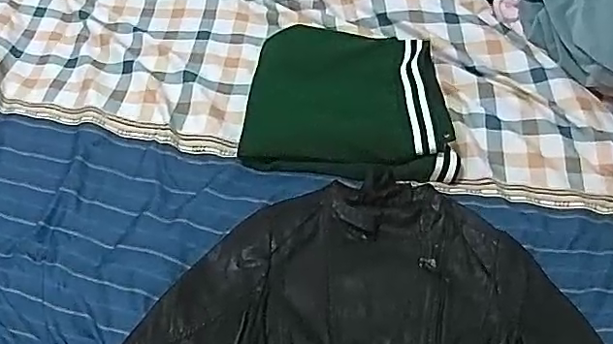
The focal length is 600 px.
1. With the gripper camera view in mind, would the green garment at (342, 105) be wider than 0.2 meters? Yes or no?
yes
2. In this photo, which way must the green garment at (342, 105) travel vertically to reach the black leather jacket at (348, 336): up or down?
down
